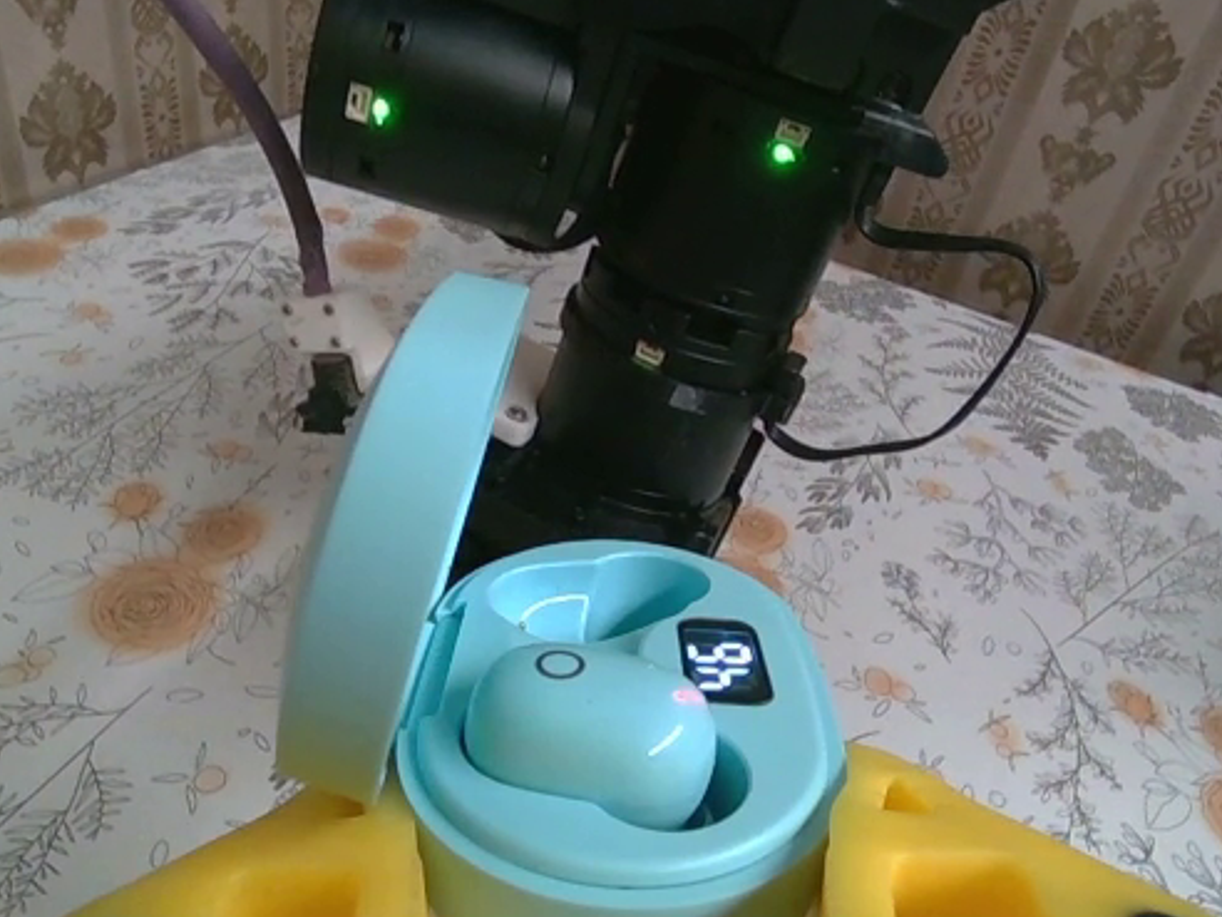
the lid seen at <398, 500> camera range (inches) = 2.5
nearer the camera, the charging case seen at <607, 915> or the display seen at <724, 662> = charging case
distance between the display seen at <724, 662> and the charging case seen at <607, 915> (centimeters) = 3.1
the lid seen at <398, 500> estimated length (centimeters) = 4.4
